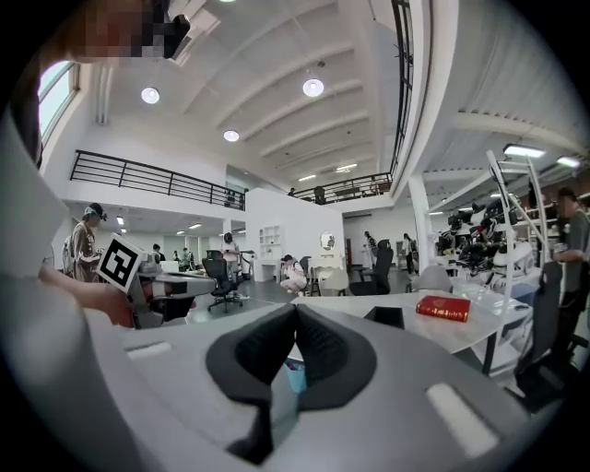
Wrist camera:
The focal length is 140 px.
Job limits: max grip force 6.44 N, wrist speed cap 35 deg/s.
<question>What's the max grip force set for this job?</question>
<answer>6.44 N</answer>
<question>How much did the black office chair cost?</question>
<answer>Can't tell price from a photo.</answer>
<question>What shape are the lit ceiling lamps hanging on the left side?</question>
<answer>Round.</answer>
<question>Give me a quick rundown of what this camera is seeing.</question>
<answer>It's a wide fisheye view of a bright, white-walled workspace with a high ceiling and a railed upper level. Several people are spread around among desks and office chairs, and there's a cluttered rack of gear on the right. The dark gripper fingers are in the foreground, with a red item on a pale table beyond them.</answer>
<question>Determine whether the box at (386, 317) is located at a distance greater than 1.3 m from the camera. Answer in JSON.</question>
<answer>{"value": false}</answer>
